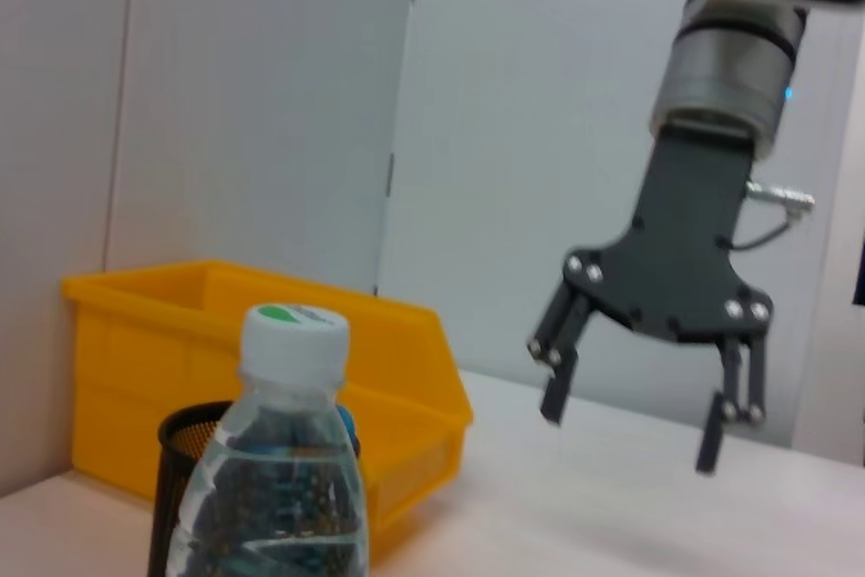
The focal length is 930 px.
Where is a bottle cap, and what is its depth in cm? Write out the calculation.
Pixel: (294, 346)
Opposite edges: (243, 340), (348, 349)
Apparent size = sqrt((348 - 243)^2 + (349 - 340)^2) = 105 px
True size: about 3.1 cm
Distance from the camera = focal length * true size / apparent size = 930 * 3.1 / 105 = 27.5 cm
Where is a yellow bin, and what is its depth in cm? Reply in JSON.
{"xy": [155, 328], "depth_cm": 52.2}
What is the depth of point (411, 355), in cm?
59.0
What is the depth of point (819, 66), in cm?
79.5
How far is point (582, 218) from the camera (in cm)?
88.1
